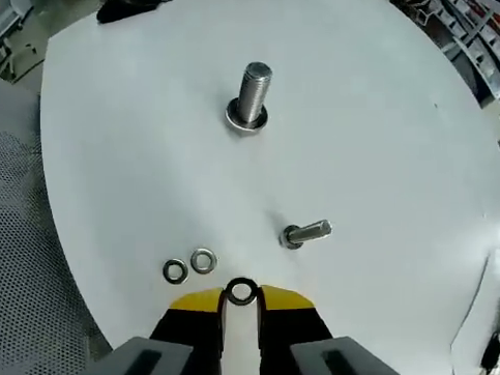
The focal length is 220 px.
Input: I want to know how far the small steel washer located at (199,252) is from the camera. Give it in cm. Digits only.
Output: 15.9
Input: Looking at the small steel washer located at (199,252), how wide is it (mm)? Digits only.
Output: 19
